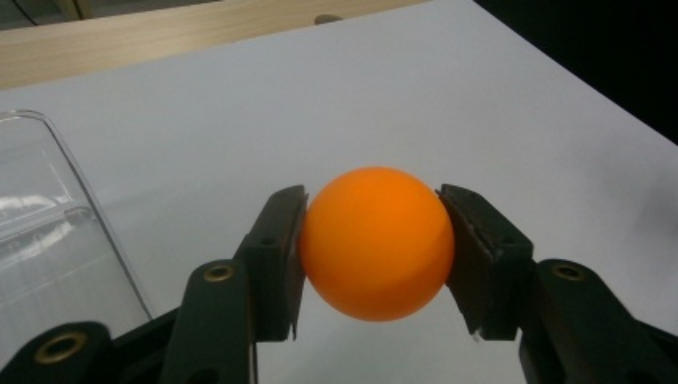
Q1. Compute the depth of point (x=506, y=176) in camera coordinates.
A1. 32.3 cm

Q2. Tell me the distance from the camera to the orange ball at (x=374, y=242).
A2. 6.6 cm

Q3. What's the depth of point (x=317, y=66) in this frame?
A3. 34.7 cm

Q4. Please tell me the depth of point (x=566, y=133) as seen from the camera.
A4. 38.9 cm

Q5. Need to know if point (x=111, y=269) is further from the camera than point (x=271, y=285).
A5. yes

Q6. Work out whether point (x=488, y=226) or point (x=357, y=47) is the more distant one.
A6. point (x=357, y=47)

